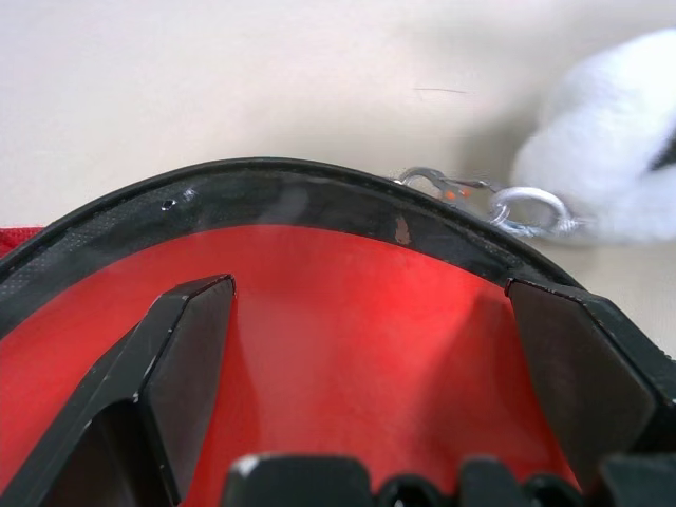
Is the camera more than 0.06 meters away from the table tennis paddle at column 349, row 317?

yes

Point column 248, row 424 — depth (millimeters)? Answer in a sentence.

From the viewpoint of this photo, point column 248, row 424 is 90 millimeters away.

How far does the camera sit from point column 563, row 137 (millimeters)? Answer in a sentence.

The camera is separated from point column 563, row 137 by 108 millimeters.

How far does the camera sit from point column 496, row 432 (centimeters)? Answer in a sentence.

The camera is separated from point column 496, row 432 by 8.8 centimeters.

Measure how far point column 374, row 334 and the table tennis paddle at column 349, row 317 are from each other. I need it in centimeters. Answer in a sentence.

The estimated distance from the table tennis paddle at column 349, row 317 to point column 374, row 334 is 0.7 centimeters.

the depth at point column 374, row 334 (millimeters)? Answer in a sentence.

The camera is separated from point column 374, row 334 by 101 millimeters.

